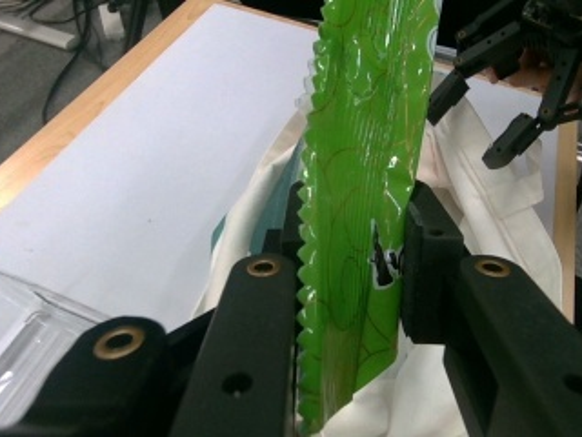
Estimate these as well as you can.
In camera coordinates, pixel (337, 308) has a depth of 82 mm.
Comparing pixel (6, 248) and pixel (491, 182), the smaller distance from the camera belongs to pixel (491, 182).
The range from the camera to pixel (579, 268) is 998 mm.
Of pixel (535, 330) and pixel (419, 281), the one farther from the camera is pixel (419, 281).
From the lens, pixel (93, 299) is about 343 mm away.
